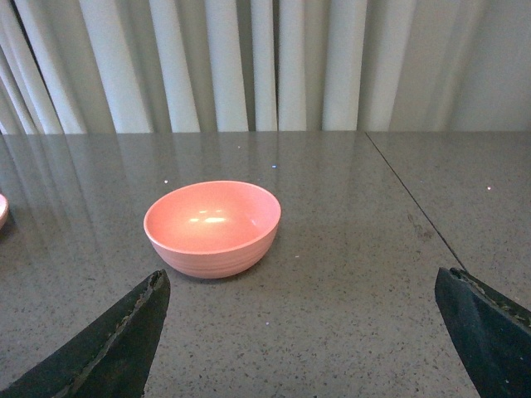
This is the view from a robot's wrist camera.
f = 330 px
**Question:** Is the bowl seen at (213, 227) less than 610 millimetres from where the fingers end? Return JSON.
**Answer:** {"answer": true}

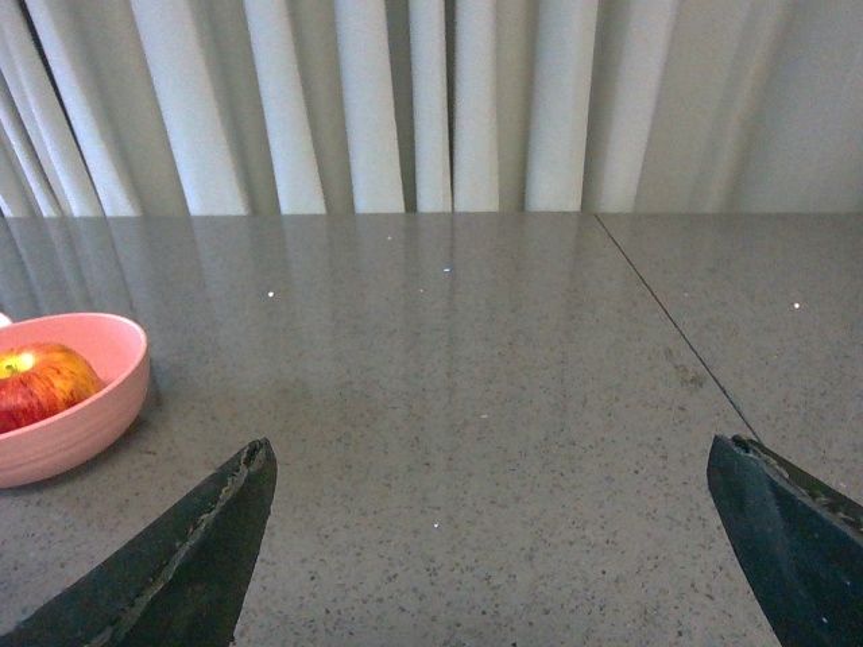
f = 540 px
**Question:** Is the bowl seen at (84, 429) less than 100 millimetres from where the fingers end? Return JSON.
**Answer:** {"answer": false}

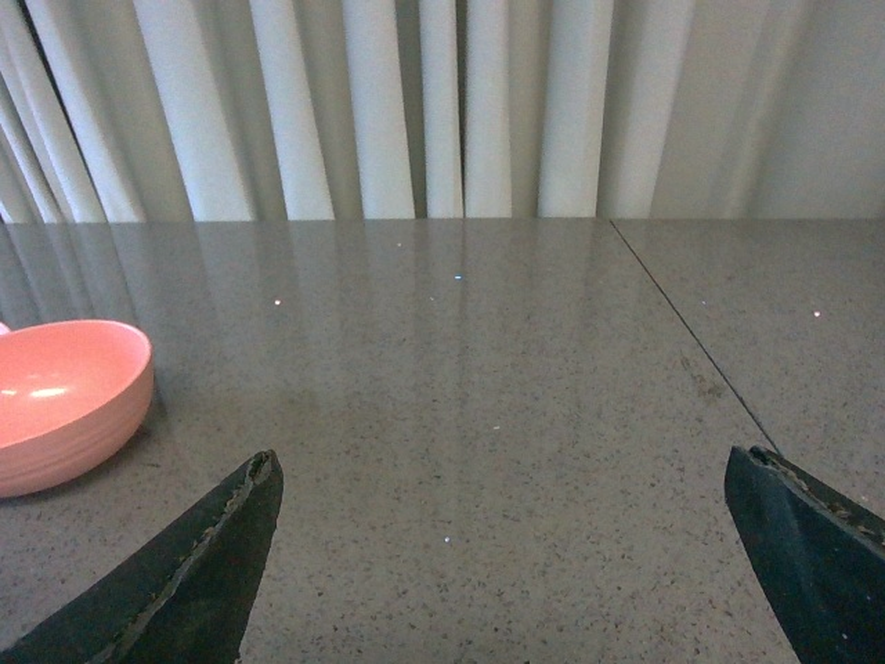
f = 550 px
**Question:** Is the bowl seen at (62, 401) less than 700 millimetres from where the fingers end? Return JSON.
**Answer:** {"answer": true}

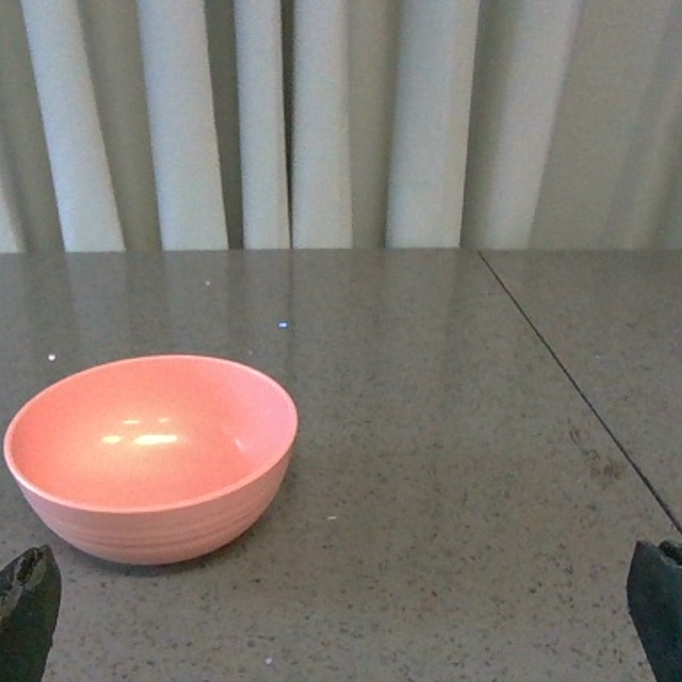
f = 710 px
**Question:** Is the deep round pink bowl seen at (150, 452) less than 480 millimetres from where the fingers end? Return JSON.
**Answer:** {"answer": true}

